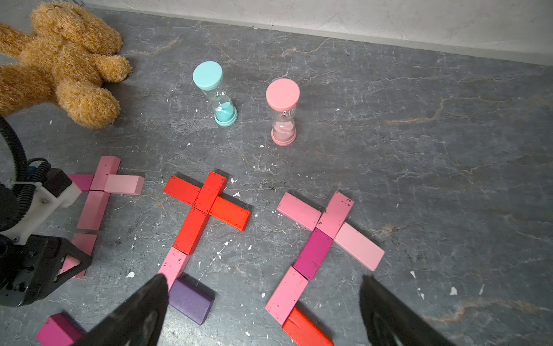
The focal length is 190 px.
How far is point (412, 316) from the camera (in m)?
0.07
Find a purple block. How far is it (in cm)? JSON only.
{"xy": [317, 246], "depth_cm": 26.7}
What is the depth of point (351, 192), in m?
0.30
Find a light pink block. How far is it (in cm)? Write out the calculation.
Pixel: (350, 239)
Opposite edges: (352, 255), (366, 237)
Apparent size = √((366 - 352)² + (255 - 237)²) = 23 px
Physical size ≈ 3.0 cm
Depth = focal length · physical size / apparent size = 190 · 3.0 / 23 = 24.8 cm
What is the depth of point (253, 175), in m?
0.33
